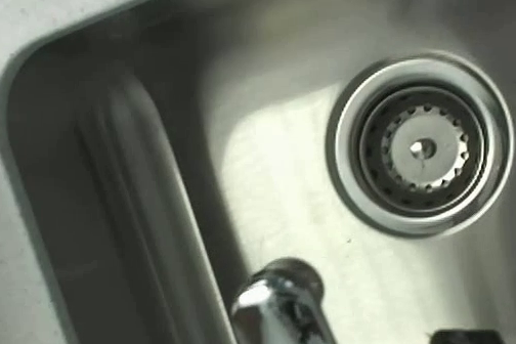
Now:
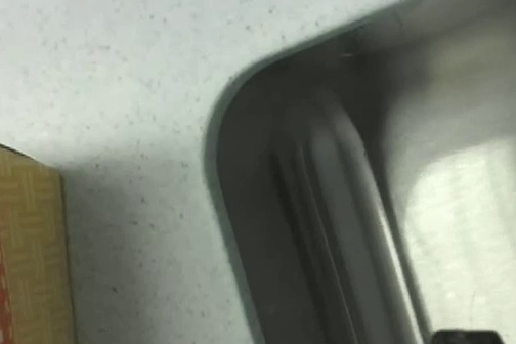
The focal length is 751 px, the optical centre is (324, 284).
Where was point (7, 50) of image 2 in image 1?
out of view
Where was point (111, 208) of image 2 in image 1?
out of view
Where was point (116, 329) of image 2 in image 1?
out of view
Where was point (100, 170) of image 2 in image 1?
out of view
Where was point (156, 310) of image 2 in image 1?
out of view
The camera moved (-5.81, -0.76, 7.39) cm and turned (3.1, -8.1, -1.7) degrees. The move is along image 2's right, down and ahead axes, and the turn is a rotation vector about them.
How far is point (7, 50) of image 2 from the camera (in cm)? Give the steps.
Match in image 1: out of view, so can't triangulate
Depth by eye ≈ 37.1 cm
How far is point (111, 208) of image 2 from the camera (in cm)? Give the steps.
Match in image 1: out of view, so can't triangulate
Depth by eye ≈ 36.1 cm
